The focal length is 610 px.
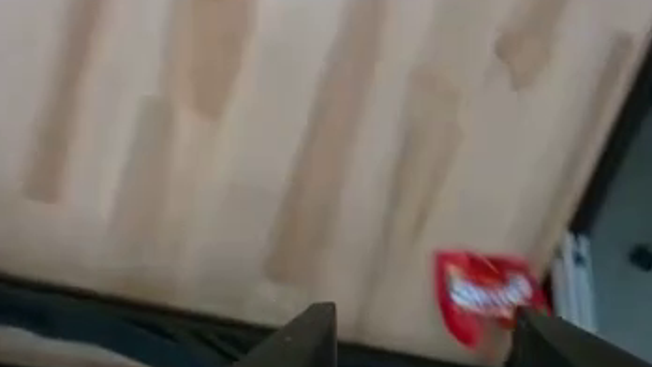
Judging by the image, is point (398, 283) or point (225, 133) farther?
point (398, 283)

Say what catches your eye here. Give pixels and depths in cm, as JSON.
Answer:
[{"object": "red candy", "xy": [486, 289], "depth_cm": 37.7}]

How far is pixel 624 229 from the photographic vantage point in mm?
1390

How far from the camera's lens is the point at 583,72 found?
14.45 inches

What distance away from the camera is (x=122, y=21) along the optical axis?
0.313 meters

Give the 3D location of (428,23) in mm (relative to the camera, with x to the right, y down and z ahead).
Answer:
(57, -89, 341)

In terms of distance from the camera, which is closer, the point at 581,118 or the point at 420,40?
the point at 420,40

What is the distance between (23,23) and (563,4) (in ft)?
0.946

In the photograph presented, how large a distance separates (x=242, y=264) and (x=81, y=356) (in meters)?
0.107

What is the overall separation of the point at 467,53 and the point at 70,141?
0.725ft

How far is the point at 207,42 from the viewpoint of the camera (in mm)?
323

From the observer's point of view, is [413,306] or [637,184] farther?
[637,184]

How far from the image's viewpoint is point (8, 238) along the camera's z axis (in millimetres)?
332

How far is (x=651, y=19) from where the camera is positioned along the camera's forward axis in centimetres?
36.6

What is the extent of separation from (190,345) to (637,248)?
1.371 m

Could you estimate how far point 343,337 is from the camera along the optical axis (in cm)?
38.7

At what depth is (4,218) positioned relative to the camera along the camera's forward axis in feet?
1.078

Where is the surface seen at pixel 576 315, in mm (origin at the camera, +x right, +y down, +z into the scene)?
(161, 85, 374)
